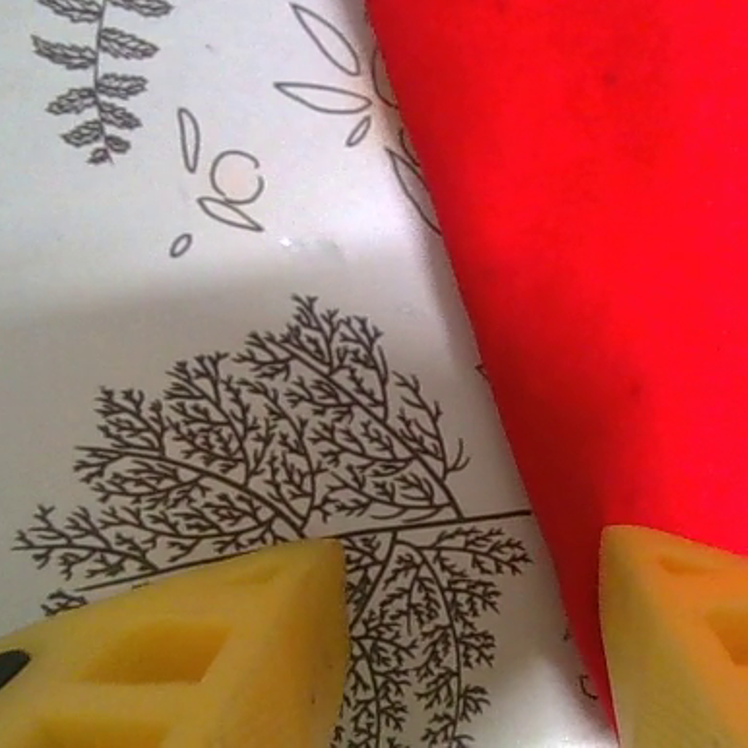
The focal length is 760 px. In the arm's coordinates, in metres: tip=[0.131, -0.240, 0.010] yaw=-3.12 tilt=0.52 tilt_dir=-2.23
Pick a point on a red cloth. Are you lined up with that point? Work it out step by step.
Red cloth: pixel (733, 70)
Spot straight below the gripper: (470, 558)
Error right in the picture ≈ 0.037 m
Error up in the picture ≈ 0.062 m
Picture right, in the arm's axes = (cos(yaw), sin(yaw)) = (cos(-3.12), sin(-3.12)) = (-1.000, -0.022)
Picture up, in the arm's axes = (-sin(yaw), cos(yaw)) = (0.022, -1.000)
Move = error right * picture right + error up * picture up = 0.037 * (-1.000, -0.022) + 0.062 * (0.022, -1.000) = (-0.036, -0.063) m
New position = tip + move = (0.131, -0.240) + (-0.036, -0.063) = (0.095, -0.303) m
Length of the move = sqrt((-0.036)^2 + (-0.063)^2) = 0.073 m
Lined up (within 0.02 m)? 0.073 >= 0.02, so no
